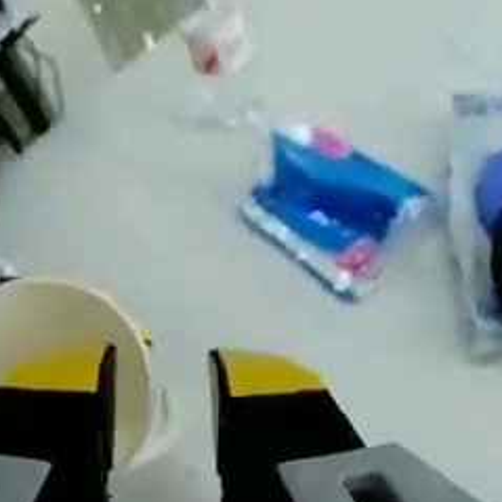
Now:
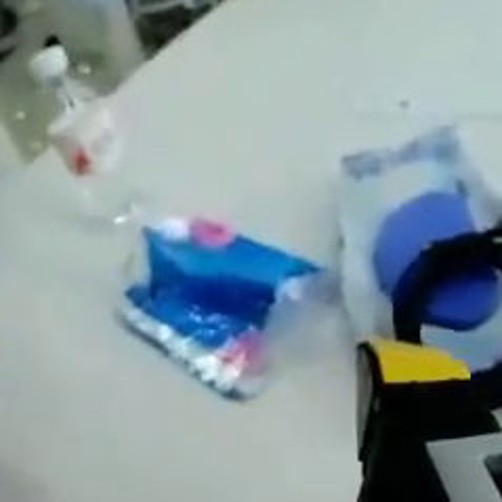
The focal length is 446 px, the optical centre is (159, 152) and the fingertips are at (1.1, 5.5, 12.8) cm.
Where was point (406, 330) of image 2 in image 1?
[499, 262]
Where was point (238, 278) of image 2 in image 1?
[363, 189]
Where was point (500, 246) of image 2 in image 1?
out of view
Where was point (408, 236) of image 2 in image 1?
out of view
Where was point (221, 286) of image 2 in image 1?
[344, 195]
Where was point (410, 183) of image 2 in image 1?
out of view
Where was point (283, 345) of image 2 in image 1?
[394, 257]
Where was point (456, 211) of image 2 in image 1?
out of view
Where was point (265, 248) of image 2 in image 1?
[381, 167]
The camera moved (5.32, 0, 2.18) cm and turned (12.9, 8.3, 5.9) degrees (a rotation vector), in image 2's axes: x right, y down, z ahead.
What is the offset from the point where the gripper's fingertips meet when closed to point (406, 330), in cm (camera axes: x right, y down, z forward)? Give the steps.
Match in image 1: (499, 262)
Lens distortion: too large to triangulate
Depth ≈ 19.0 cm
Right of the camera ≈ 12.6 cm
Down from the camera ≈ 9.1 cm
Offset = (right, down, depth) − fingertips = (12.6, 9.1, 19.0) − (1.1, 5.5, 12.8) = (11.5, 3.6, 6.2) cm
Between the fingers? no
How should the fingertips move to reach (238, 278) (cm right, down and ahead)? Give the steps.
Match in image 1: (363, 189)
Lens distortion: too large to triangulate
Depth ≈ 25.5 cm
Right of the camera ≈ 4.7 cm
Down from the camera ≈ 7.5 cm
Offset = (right, down, depth) − fingertips = (4.7, 7.5, 25.5) − (1.1, 5.5, 12.8) = (3.6, 2.0, 12.7) cm
Between the fingers? no
